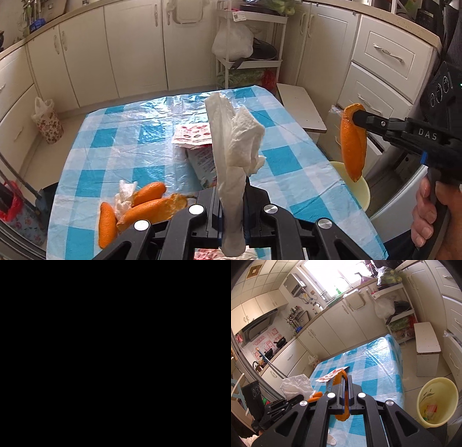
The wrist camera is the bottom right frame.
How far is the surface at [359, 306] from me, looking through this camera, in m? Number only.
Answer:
0.841
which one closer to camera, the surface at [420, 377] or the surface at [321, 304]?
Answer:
surface at [420, 377]
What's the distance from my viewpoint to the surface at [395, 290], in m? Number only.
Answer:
0.658
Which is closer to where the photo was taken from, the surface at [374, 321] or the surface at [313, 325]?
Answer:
surface at [374, 321]
